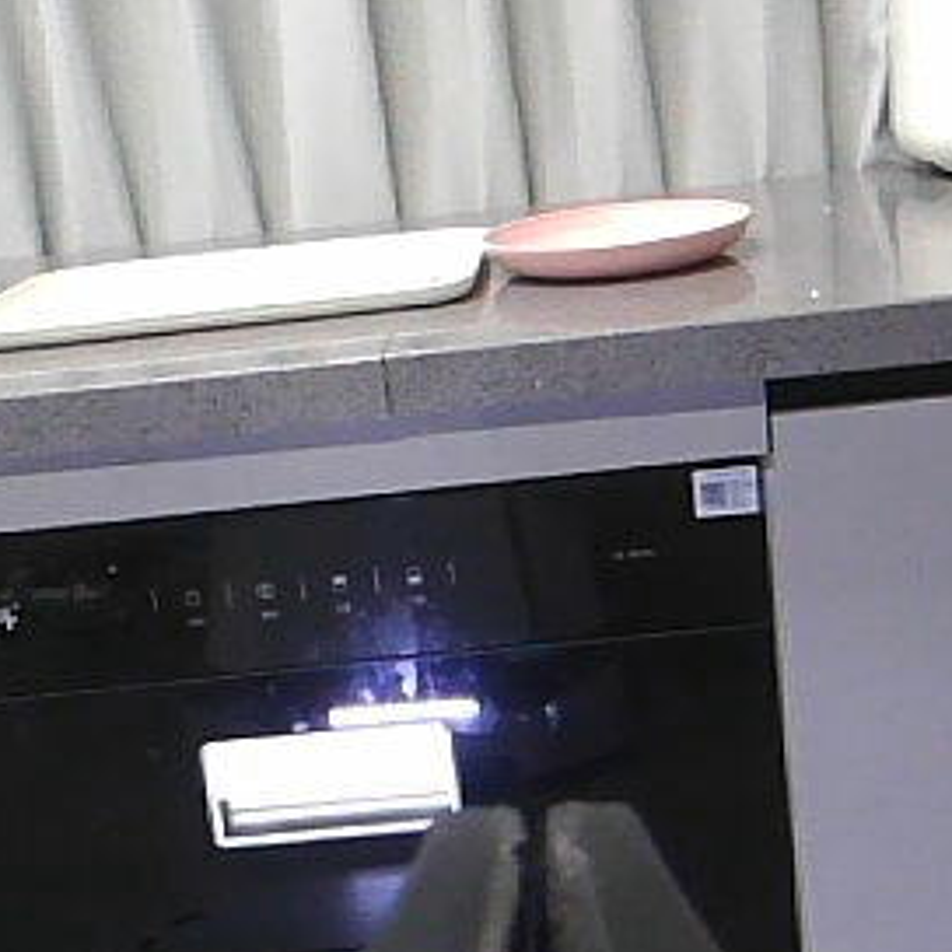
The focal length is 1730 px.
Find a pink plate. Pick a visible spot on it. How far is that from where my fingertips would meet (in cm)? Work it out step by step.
Where the fingertips would meet: pixel (538, 933), depth ≈ 12.0 cm
Pink plate: pixel (628, 239), depth ≈ 128.5 cm
Ahead = object depth - fingertip depth = 128.5 - 12.0 = 116.5 cm
Right of the fingertips ≈ 6.8 cm
Down from the fingertips ≈ -22.5 cm
Total distance = √(ahead² + right² + down²) = √(116.5² + 6.8² + (-22.5)²) = 118.8 cm
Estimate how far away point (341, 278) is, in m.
1.324
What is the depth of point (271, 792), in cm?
114.6
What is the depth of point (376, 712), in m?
1.129
